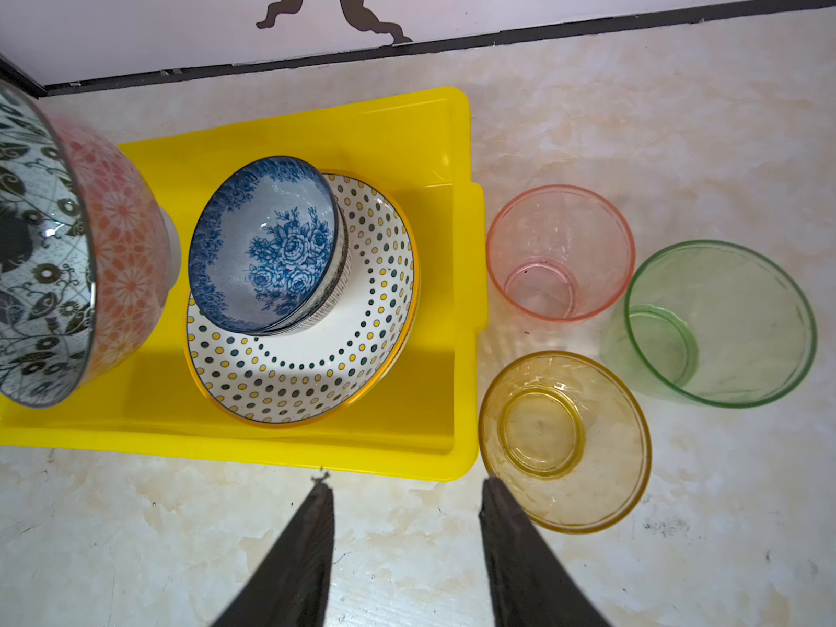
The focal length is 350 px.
how far is the blue floral bowl at x=266, y=244 away from the gripper tips Approximately 24.0 cm.
Please report the distance between the lens and the dotted plate at x=325, y=369. Approximately 28.1 cm.
Is the yellow plastic bin at x=222, y=444 left or right of the gripper, and by how much? 11.1 cm left.
What lateral offset separates the dotted plate at x=325, y=369 from the gripper's fingertips? 6.1 cm left.
